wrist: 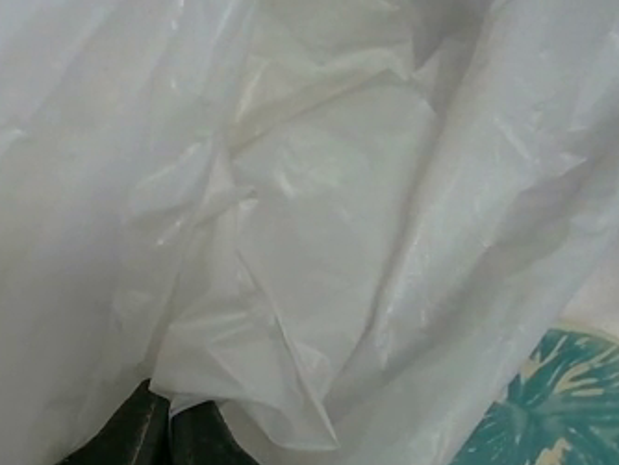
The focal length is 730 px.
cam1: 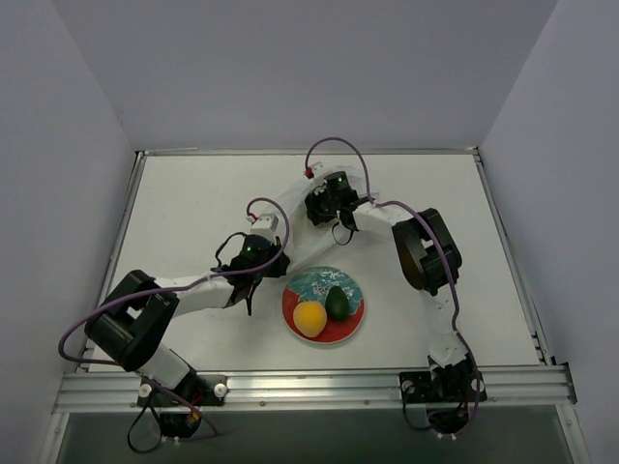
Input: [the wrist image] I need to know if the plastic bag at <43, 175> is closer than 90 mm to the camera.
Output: nope
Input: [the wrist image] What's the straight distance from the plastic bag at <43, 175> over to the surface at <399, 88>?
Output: 118 mm
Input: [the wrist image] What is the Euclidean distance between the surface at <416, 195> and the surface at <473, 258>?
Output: 26 mm
